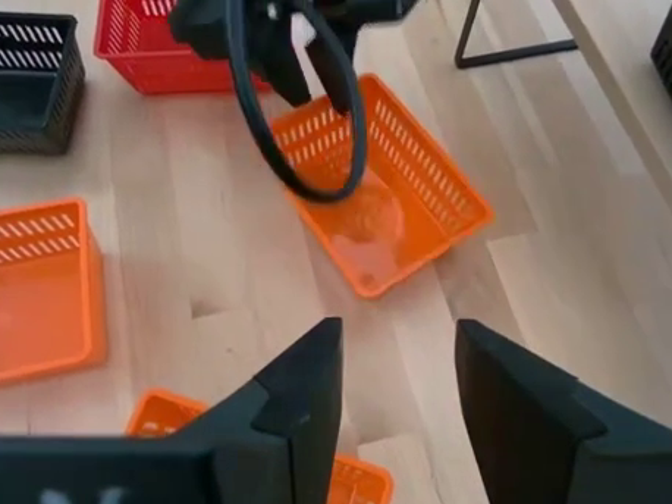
Query: What move in the plane at right angles to the fingers makes the tool tip face the red basket at pixel (160, 66) head-on? Roughly is fine. Don't use digits.
Result: Seventeen centimetres left / seven centimetres up.
Query: What is the depth gap between the gripper fingertips and the red basket at pixel (160, 66), along the approach direction only? Roughly is fine. Don't use digits.
Result: Thirty-three centimetres.
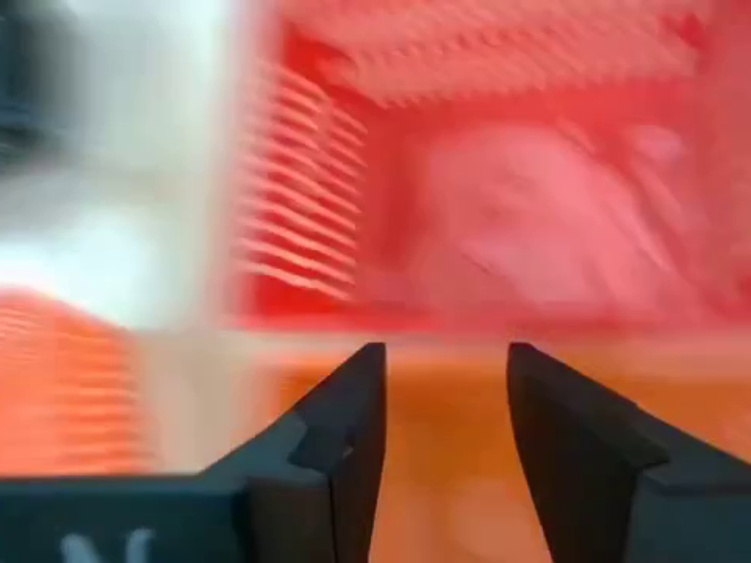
Query: What move in the plane at right angles to the fingers makes the tool tip face the orange basket at pixel (24, 405) head-on? Roughly is fine. Don't use digits.
Result: Nineteen centimetres left / eight centimetres down.
Query: What is the depth gap between the gripper fingertips and the red basket at pixel (532, 169), along the approach direction only? Roughly is fine. Don't use digits.
Result: Ten centimetres.
